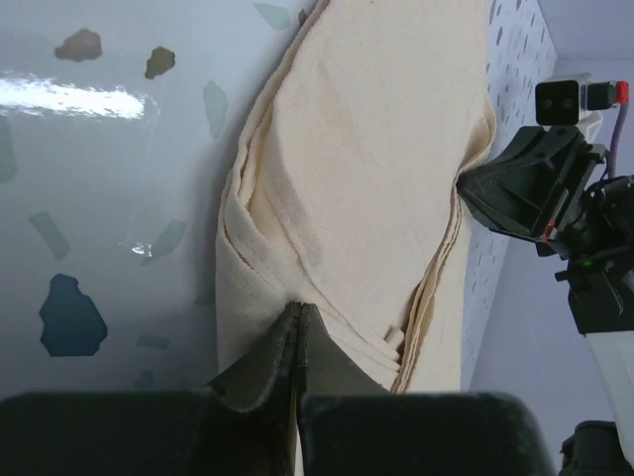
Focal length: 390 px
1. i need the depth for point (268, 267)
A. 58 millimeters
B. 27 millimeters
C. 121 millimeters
C
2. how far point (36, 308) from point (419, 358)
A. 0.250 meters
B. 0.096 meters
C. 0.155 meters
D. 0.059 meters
A
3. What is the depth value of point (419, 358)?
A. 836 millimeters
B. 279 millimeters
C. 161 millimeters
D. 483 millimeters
B
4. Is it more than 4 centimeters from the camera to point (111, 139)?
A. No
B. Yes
B
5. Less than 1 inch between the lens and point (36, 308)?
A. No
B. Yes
A
